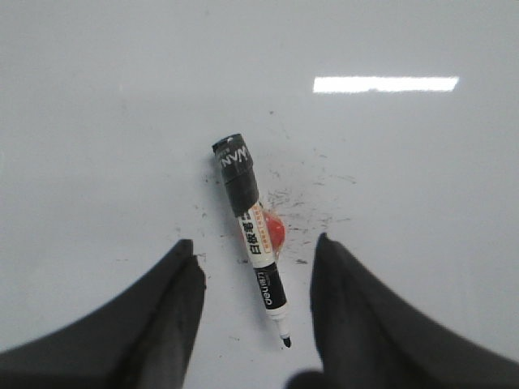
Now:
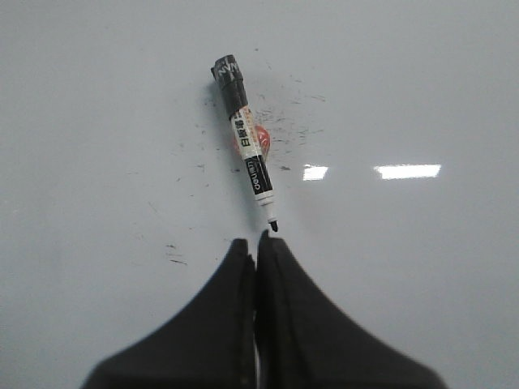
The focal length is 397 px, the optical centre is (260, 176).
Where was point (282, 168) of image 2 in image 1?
[298, 261]
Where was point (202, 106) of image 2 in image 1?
[201, 184]
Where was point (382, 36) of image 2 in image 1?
[438, 101]
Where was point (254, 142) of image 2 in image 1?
[265, 248]
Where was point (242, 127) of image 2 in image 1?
[252, 231]
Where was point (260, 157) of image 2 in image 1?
[272, 266]
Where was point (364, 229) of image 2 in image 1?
hidden
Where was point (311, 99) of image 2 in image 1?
[339, 180]
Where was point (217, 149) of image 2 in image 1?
[221, 236]
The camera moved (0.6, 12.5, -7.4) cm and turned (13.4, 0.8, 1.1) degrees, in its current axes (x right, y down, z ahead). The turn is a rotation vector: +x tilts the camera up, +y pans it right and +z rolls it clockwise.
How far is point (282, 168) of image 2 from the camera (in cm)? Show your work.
In image 1: (298, 261)
Lens distortion: small
With the camera's turn undone = (298, 261) rotated by (-13.4, -0.8, -1.1) degrees = (298, 364)
Disparity in y = 364 - 168 = 196 px
Pixels from centre = 364 - 176 = 188 px
Depth = (focal length * move down - pixels from centre * move ahead) / disparity = (397 * 12.5 - 188 * (-7.4)) / 196 = (4962.5 - (-1391.2)) / 196 = 6353.7 / 196 = 32.4 cm
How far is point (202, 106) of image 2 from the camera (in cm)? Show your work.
In image 1: (201, 184)
Lens distortion: small
With the camera's turn undone = (201, 184) rotated by (-13.4, -0.8, -1.1) degrees = (194, 280)
Disparity in y = 280 - 106 = 174 px
Pixels from centre = 280 - 176 = 104 px
Depth = (focal length * move down - pixels from centre * move ahead) / disparity = (397 * 12.5 - 104 * (-7.4)) / 174 = (4962.5 - (-769.6)) / 174 = 5732.1 / 174 = 32.9 cm
